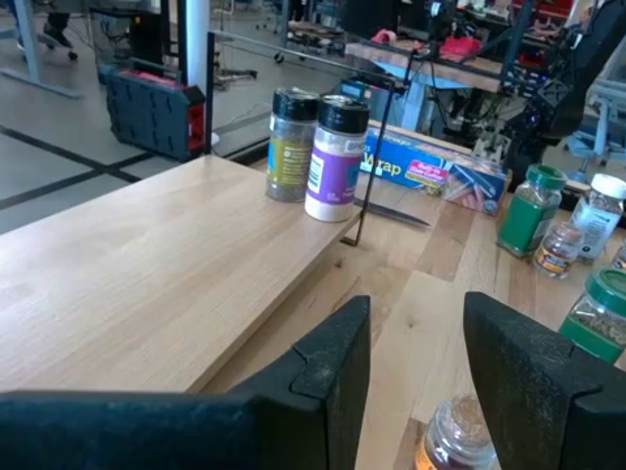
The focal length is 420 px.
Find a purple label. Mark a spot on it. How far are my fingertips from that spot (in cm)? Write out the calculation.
Where the fingertips would meet: pixel (413, 313), depth ≈ 11.0 cm
Purple label: pixel (333, 176), depth ≈ 38.8 cm
Forward = object depth - fingertip depth = 38.8 - 11.0 = 27.8 cm
Right of the fingertips ≈ -4.8 cm
Down from the fingertips ≈ -7.6 cm
Total distance = sqrt(forward^2 + right^2 + down^2) = sqrt(27.8^2 + (-4.8)^2 + (-7.6)^2) = 29.2 cm
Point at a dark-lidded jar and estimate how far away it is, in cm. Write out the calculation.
Pixel: (535, 203)
Edges: (511, 250), (552, 167)
Size in pixels = sqrt((552 - 511)^2 + (250 - 167)^2) = 93 px
Real size ≈ 10.8 cm
Depth = focal length * real size / size in pixels = 420 * 10.8 / 93 = 48.8 cm
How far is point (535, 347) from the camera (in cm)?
7.3
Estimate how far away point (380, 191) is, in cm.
60.3
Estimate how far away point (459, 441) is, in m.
0.218
